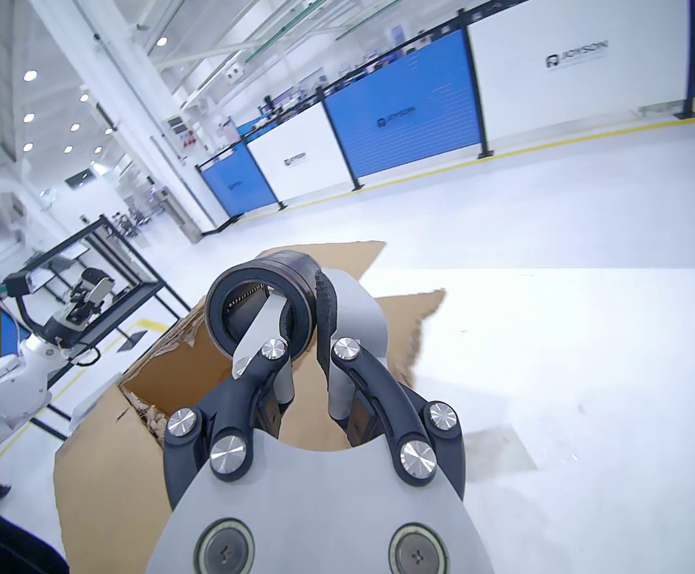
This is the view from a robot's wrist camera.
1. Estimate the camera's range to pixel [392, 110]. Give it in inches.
97.0in
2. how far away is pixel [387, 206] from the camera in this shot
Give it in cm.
244.8cm
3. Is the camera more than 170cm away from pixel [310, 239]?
Yes
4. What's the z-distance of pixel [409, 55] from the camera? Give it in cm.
210.4cm
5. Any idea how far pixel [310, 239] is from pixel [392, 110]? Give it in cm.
152.8cm
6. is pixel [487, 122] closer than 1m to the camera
No
